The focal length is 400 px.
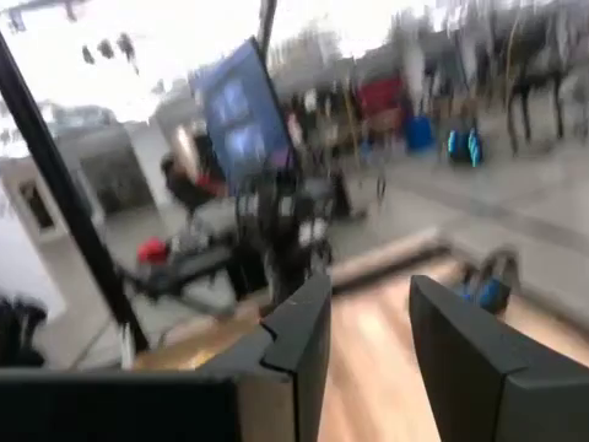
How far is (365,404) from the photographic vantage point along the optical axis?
571mm

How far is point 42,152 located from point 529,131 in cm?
598.6

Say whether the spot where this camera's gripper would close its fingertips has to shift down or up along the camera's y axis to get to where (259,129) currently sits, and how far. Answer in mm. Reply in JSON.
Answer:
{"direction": "up", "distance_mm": 328}

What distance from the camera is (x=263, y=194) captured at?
2.424ft

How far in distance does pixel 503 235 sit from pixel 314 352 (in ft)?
11.117

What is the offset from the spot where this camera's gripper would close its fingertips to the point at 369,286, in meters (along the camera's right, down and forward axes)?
(0.160, 0.137, 0.828)

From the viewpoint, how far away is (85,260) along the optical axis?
82.9 cm

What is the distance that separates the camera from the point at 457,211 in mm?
3864

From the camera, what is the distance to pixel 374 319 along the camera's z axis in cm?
78.9

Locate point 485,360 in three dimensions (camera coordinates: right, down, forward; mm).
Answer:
(30, 22, 60)

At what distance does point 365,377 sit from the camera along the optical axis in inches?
24.82

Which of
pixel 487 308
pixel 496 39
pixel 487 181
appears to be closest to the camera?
pixel 487 308

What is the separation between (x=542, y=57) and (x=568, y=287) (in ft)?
12.865

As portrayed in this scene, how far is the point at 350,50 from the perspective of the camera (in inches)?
211.92

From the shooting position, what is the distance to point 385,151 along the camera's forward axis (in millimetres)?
5988

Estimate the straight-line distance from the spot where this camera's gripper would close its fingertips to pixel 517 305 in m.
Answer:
0.690

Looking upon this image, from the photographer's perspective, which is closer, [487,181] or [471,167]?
[487,181]

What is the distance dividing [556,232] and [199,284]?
2663 mm

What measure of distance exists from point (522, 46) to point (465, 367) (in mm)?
5939

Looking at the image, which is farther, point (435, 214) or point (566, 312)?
point (435, 214)

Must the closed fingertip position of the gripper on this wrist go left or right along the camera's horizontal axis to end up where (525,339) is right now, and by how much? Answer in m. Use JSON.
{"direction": "right", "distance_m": 0.019}

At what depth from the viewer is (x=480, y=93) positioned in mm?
5271

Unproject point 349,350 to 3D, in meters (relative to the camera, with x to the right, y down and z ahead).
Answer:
(0.100, 0.235, 0.715)

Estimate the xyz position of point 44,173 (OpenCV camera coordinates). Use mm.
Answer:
(-458, -87, 777)

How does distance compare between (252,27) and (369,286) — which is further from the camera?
(252,27)

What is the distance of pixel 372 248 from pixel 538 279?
154.2 centimetres

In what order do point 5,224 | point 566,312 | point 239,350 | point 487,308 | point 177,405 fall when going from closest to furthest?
point 177,405, point 239,350, point 566,312, point 487,308, point 5,224
